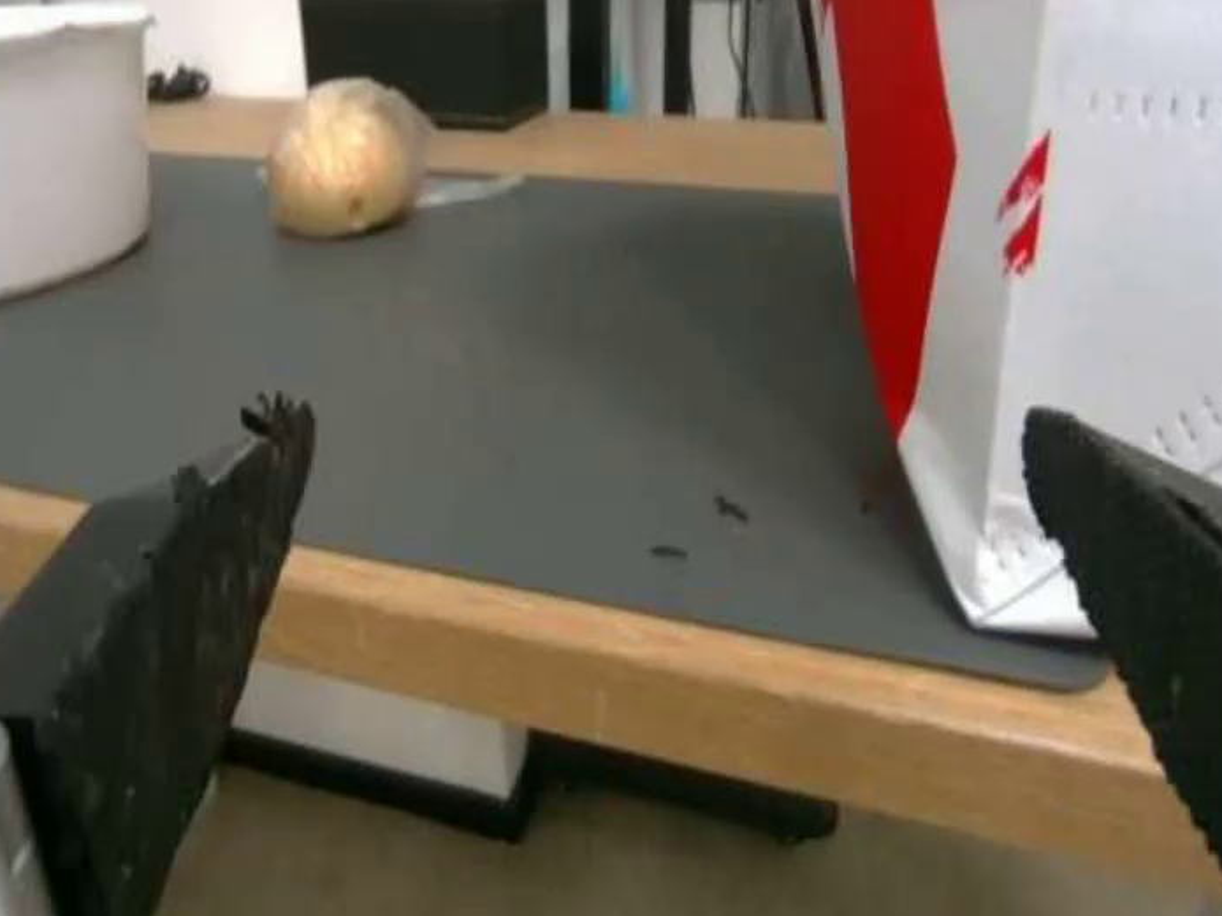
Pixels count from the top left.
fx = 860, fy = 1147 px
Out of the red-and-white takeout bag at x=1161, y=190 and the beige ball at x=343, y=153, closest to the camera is the red-and-white takeout bag.
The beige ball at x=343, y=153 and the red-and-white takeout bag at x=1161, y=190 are 0.407 meters apart.
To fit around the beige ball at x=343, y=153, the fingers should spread 0.092 meters.
